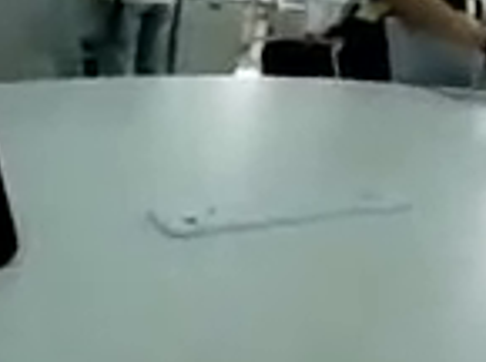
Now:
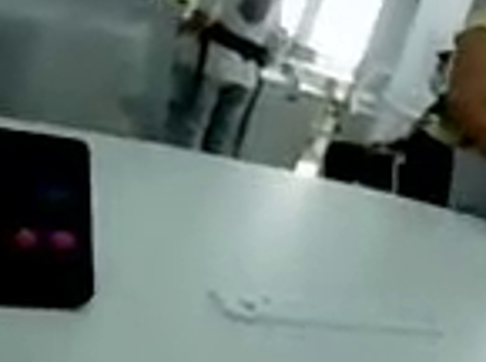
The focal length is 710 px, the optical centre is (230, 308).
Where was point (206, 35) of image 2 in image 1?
out of view
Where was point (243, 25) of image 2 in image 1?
out of view
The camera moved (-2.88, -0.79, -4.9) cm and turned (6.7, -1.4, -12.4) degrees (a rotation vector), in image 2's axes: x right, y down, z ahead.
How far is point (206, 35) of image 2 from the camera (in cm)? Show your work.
Same point in image 1: out of view, so can't triangulate
Depth by eye: about 281.7 cm
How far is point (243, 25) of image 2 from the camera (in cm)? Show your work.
Same point in image 1: out of view, so can't triangulate
Depth by eye: about 278.4 cm
